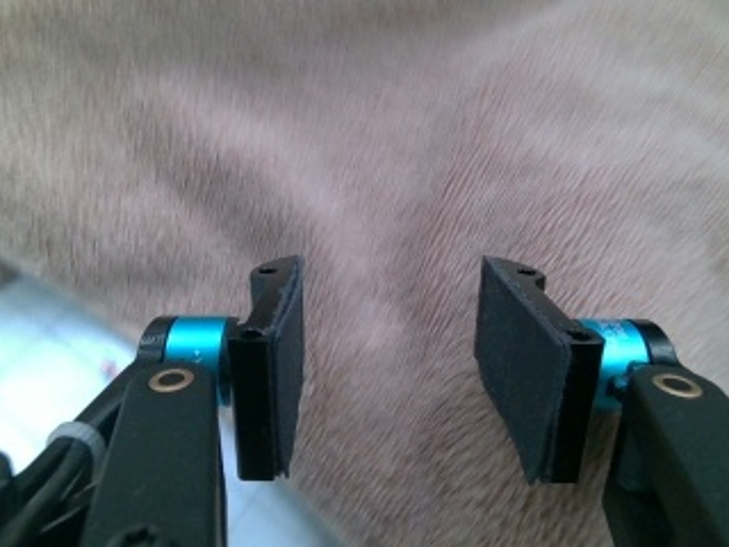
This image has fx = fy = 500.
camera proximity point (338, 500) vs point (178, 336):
Point (178, 336)
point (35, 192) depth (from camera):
127 mm
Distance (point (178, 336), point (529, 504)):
72 mm
